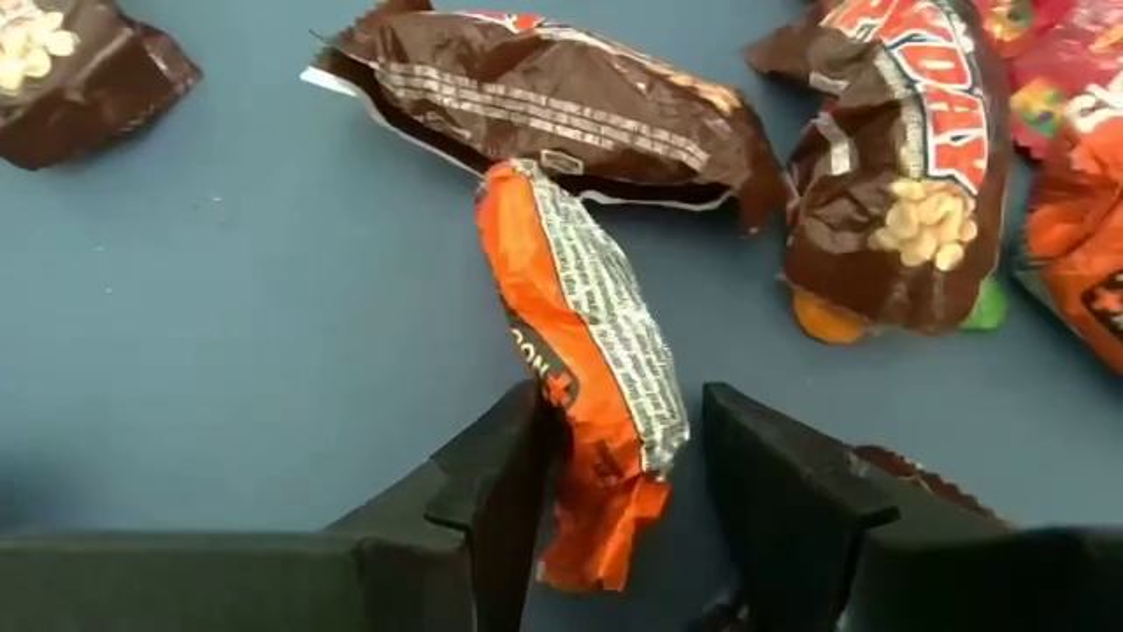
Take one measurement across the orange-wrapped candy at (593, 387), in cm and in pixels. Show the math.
Physical size ≈ 6.3 cm
Edge pixels: (557, 185), (628, 574)
Apparent size = √((628 − 557)² + (574 − 185)²) = 395 px
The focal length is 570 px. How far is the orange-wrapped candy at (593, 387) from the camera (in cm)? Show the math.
Distance from the camera = focal length × physical size / apparent size = 570 × 6.3 / 395 = 9.1 cm
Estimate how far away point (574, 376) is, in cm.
8.7
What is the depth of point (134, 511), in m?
0.10
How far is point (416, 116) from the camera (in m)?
0.11
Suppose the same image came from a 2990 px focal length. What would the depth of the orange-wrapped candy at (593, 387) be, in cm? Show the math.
Distance from the camera = focal length × physical size / apparent size = 2990 × 6.3 / 395 = 47.7 cm
